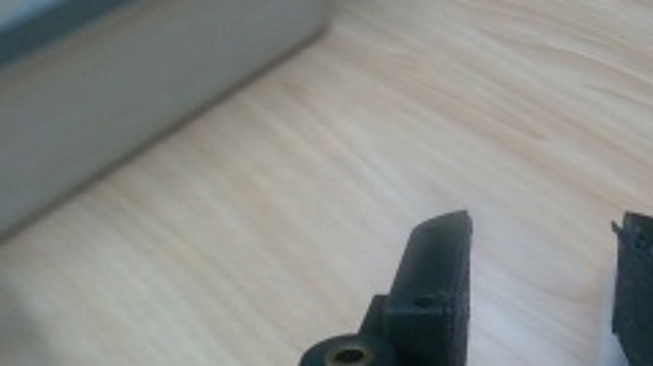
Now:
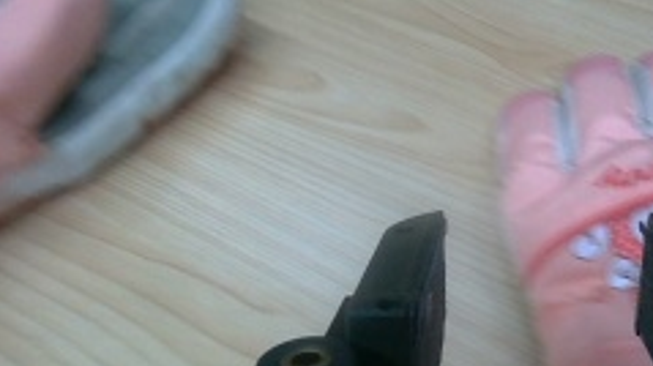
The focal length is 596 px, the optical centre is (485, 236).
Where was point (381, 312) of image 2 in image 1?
on the gripper
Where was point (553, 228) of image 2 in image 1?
out of view
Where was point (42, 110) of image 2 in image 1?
out of view
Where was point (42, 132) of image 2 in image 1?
out of view
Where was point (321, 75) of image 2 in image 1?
out of view
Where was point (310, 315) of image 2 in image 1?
out of view
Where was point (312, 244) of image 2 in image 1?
out of view
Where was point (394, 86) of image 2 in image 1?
out of view
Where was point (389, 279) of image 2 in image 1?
on the gripper
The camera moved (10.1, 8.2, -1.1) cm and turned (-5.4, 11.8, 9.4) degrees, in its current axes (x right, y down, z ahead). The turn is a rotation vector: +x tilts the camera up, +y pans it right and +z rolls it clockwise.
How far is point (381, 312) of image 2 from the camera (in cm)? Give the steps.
In image 1: it moves with the camera, so can't triangulate
Depth by eye ~ 7.3 cm
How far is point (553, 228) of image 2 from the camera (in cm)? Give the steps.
In image 1: out of view, so can't triangulate
Depth by eye ~ 18.4 cm
